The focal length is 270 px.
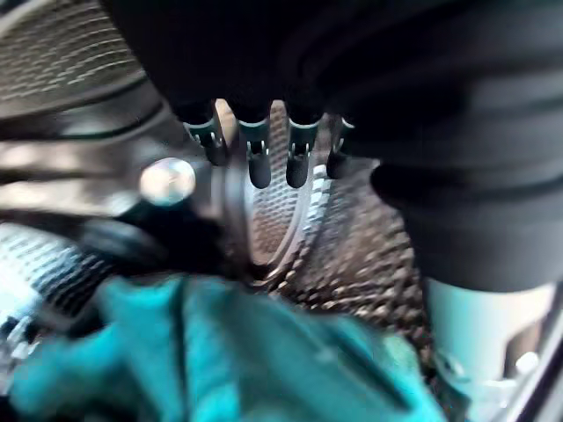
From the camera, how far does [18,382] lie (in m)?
0.091

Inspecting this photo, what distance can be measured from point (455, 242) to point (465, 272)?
0.021 m

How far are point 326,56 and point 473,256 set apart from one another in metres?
0.091

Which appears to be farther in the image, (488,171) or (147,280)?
(147,280)

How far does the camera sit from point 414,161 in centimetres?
6.6

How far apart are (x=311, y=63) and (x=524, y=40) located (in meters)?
0.040

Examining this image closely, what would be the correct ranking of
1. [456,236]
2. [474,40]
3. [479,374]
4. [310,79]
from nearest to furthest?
[474,40], [310,79], [456,236], [479,374]

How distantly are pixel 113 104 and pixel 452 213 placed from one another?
0.295 meters

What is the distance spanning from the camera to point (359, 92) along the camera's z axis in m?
0.063

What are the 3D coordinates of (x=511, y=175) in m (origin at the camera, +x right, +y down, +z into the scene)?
(0.049, -0.011, 0.061)

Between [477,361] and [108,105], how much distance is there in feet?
1.104

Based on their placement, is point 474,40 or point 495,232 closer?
point 474,40

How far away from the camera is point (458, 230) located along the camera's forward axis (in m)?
0.094

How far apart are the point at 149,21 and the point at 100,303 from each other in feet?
0.301

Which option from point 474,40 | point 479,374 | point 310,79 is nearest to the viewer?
point 474,40

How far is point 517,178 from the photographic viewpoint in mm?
61

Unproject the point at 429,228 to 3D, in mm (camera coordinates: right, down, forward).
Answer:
(48, 0, 92)

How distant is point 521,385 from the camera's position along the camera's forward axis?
0.544ft

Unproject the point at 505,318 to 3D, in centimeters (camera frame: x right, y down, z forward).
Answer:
(8.7, 3.7, 11.0)

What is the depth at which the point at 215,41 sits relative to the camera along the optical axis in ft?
0.230

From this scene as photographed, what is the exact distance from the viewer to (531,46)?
1.73 inches

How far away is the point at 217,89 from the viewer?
85mm

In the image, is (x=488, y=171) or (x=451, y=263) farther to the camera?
(x=451, y=263)
